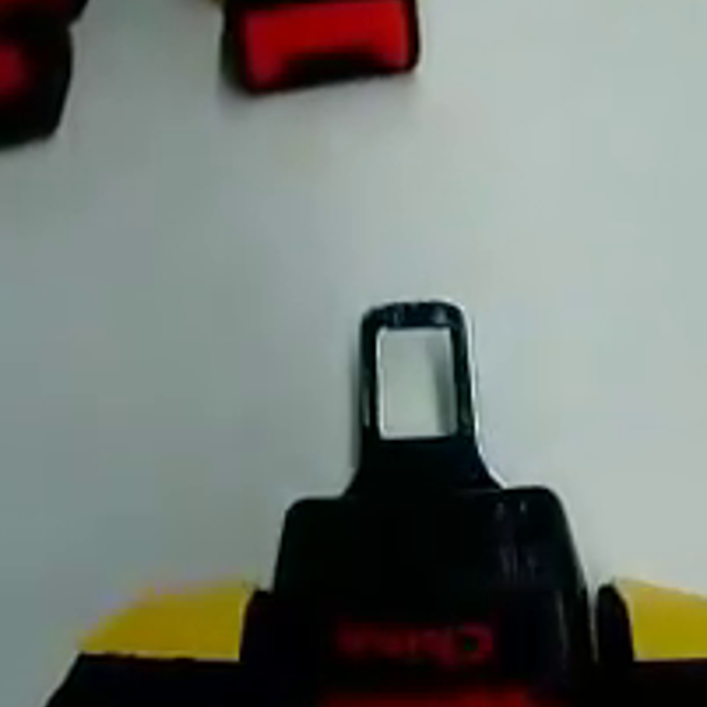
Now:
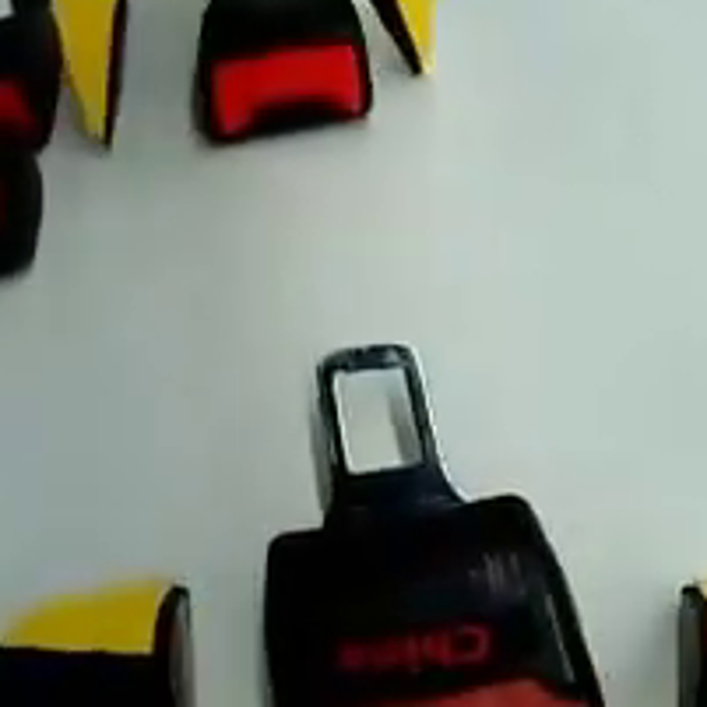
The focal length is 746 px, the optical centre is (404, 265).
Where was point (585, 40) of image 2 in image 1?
out of view
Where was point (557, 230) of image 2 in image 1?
[570, 128]
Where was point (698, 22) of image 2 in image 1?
out of view
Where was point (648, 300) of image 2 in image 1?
[652, 208]
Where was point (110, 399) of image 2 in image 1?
[117, 263]
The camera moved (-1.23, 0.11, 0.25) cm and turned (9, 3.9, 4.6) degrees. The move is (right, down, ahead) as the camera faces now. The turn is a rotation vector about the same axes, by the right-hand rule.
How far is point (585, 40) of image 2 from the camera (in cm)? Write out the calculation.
Same point in image 1: out of view, so can't triangulate
Depth by eye: about 26.9 cm
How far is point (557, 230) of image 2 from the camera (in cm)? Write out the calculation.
Same point in image 1: (570, 128)
Lens distortion: small
With the camera's turn undone = (570, 128) rotated by (-9, -3.9, -4.6) degrees = (508, 237)
Parallax in x = 508 - 557 = -49 px
Pixels from centre = 508 - 404 = 104 px
Depth = (focal length * move right - pixels from centre * move ahead) / parallax = (746 * (-1.23) - 104 * 0.25) / (-49) = (-917.58 - 26) / (-49) = -943.58 / (-49) = 19.3 cm
